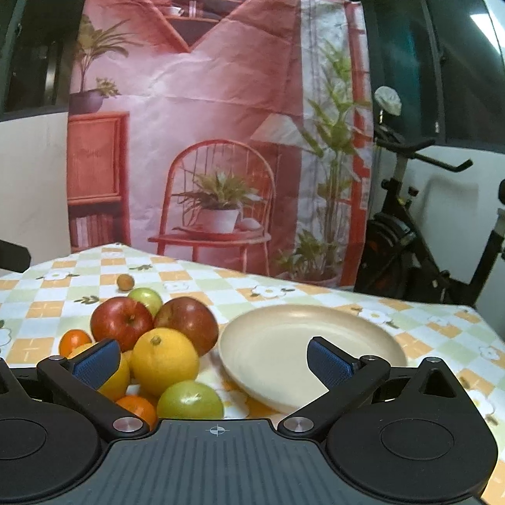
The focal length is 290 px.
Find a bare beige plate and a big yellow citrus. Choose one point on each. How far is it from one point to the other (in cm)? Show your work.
Bare beige plate: at (286, 342), depth: about 31.4 cm
Big yellow citrus: at (165, 359), depth: about 20.8 cm
Gap in the image plane: about 11.8 cm
Depth gap = 31.4 - 20.8 = 10.6 cm
Distance = sqrt(gap in the image plane^2 + depth gap^2) = sqrt(11.8^2 + 10.6^2) = 15.9 cm
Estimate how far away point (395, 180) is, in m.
1.106
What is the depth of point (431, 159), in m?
1.041
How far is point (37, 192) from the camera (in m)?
1.067
